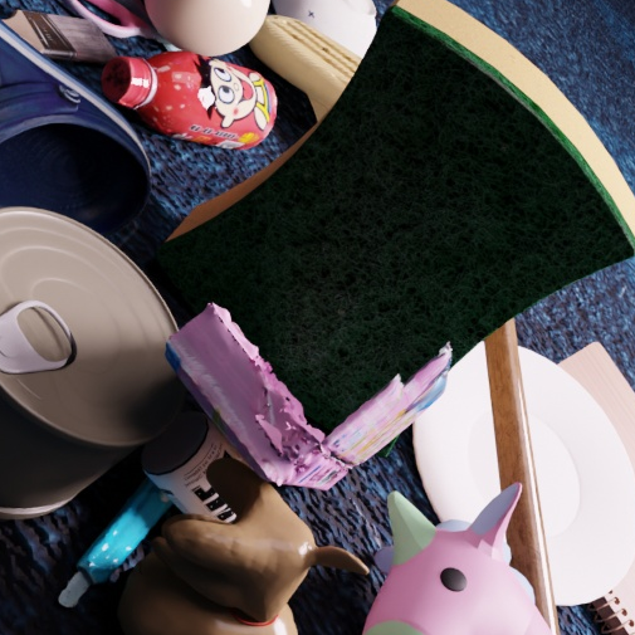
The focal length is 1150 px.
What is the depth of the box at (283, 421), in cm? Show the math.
Edge pixels: (166, 343), (443, 390)
Physical span across the line of sight ≈ 14.6 cm
Span in the image = √((443 - 166)² + (390 - 343)²) = 281 px
Distance from the camera = focal length × physical span / span in the image = 1150 × 14.6 / 281 = 59.8 cm
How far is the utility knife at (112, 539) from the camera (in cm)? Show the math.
Edge pixels: (161, 490), (65, 608)
Physical span across the line of sight ≈ 7.5 cm
Span in the image = √((161 - 65)² + (608 - 490)²) = 152 px
Distance from the camera = focal length × physical span / span in the image = 1150 × 7.5 / 152 = 56.7 cm
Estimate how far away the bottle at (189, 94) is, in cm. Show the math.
Edge pixels: (101, 75), (276, 117)
Physical span across the line of sight ≈ 12.7 cm
Span in the image = √((276 - 101)² + (117 - 75)²) = 180 px
Distance from the camera = focal length × physical span / span in the image = 1150 × 12.7 / 180 = 81.1 cm
